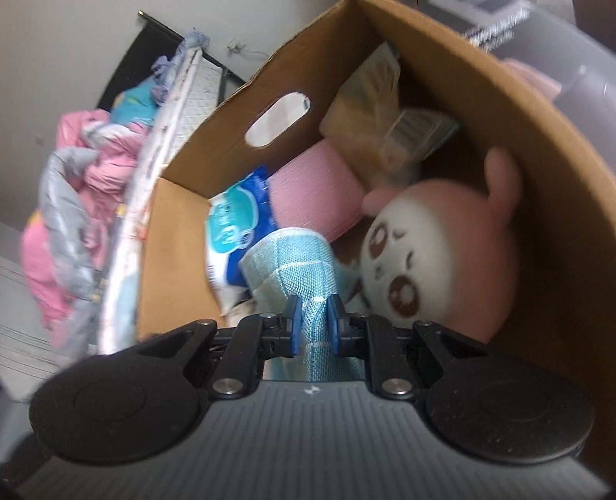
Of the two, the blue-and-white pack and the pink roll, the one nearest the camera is the pink roll.
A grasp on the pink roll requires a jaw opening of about 7.5 centimeters.
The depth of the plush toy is 10.5 centimeters.
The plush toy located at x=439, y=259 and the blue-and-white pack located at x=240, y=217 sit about 20.2 centimeters from each other.
